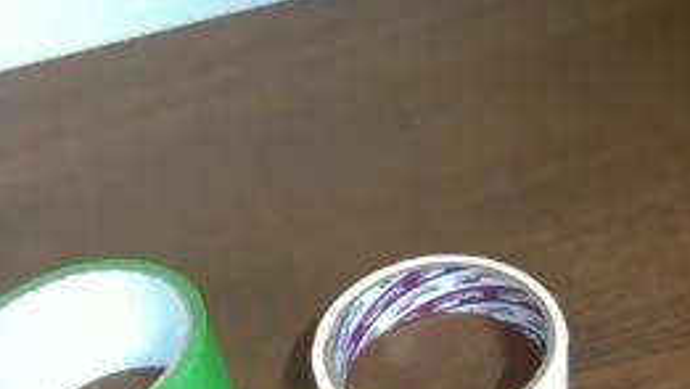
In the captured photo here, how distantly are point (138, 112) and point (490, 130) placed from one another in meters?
0.211

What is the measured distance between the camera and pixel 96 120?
20.87 inches

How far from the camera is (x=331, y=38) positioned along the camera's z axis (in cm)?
57.6

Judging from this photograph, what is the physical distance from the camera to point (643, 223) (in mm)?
372

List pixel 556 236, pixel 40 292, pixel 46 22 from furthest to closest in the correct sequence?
pixel 46 22, pixel 556 236, pixel 40 292

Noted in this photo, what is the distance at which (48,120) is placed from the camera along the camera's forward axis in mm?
539

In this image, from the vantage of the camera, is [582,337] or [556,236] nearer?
[582,337]

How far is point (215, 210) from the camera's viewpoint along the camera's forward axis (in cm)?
43.3

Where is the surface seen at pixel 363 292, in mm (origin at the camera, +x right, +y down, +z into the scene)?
(8, 37, 323)

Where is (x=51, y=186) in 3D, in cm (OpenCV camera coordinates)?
(-15.2, -0.3, 47.5)

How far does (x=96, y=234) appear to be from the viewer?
43.1 centimetres

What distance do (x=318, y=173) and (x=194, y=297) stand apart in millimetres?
159

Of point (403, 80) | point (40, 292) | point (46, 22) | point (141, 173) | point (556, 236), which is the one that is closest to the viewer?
point (40, 292)

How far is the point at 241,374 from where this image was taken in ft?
1.107

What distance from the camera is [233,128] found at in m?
0.497

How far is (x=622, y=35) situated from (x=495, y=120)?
0.405 ft

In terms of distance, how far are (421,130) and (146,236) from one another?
0.152m

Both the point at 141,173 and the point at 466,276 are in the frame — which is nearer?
the point at 466,276

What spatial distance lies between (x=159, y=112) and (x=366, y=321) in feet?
0.806

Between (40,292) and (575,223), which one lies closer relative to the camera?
(40,292)

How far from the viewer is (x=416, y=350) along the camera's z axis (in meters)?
0.332

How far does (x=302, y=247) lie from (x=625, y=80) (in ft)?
0.701

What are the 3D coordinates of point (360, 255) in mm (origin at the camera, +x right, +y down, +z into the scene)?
(8, 28, 387)
